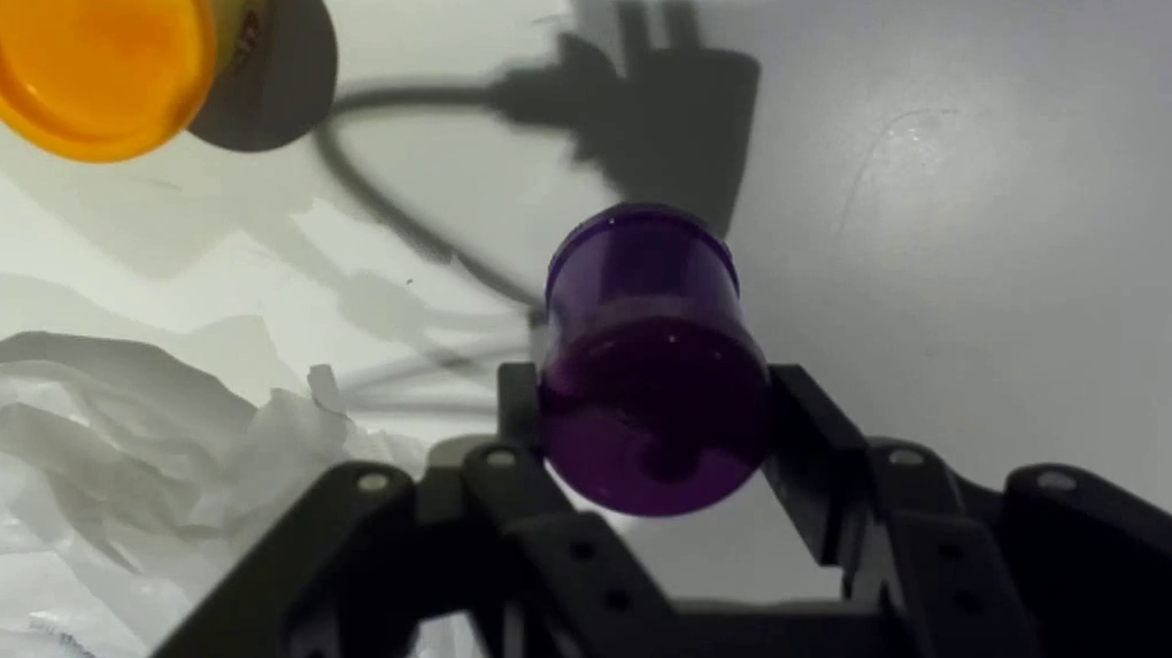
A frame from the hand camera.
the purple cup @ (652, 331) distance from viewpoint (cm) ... 14.4
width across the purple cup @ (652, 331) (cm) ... 3.9
